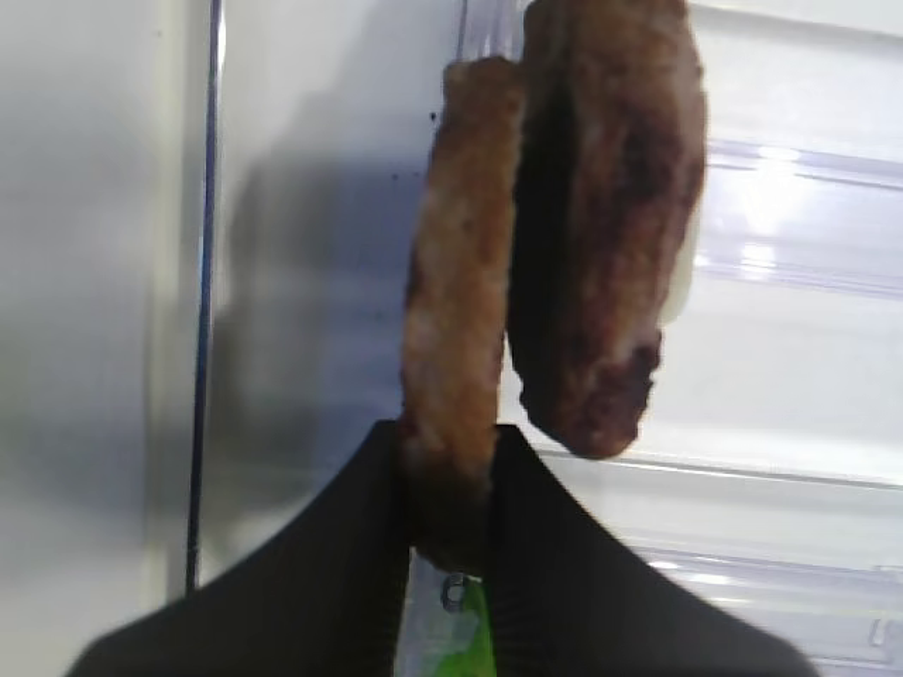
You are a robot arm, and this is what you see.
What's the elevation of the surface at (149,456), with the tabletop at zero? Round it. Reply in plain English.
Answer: It's 0 cm up.
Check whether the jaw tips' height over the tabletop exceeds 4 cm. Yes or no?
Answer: Yes
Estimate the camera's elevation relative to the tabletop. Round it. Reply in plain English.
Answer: The camera is at 18 cm.
